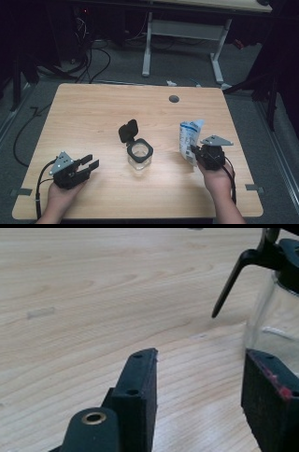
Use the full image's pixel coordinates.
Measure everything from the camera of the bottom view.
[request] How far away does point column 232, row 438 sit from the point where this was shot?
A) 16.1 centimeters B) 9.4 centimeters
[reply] A
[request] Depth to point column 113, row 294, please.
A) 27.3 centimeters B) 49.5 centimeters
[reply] A
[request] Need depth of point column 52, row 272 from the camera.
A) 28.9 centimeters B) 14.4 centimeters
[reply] A
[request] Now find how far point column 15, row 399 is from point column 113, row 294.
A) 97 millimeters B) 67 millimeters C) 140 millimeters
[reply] C
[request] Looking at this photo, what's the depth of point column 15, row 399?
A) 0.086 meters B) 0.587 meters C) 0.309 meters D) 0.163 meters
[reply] D
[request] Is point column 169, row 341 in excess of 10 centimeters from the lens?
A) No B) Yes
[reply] B
